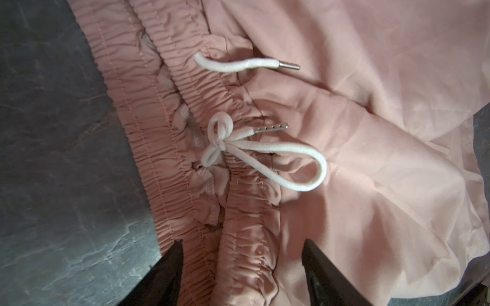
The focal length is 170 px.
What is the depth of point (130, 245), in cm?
12.3
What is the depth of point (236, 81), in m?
0.12
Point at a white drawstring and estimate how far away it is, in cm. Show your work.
Position in the image: (239, 66)
Edges: (195, 61), (299, 69)
Size in pixels = sqrt((299 - 195)^2 + (69 - 61)^2) = 104 px
True size: about 7.0 cm
Depth = focal length * true size / size in pixels = 170 * 7.0 / 104 = 11.4 cm
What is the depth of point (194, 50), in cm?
10.9
